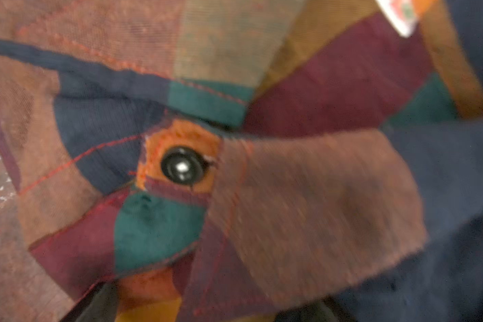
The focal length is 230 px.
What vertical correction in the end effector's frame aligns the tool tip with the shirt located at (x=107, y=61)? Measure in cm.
Up by 8.1 cm.
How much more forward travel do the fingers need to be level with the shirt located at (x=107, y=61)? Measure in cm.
Roughly 1.6 cm.
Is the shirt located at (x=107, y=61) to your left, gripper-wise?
Yes.
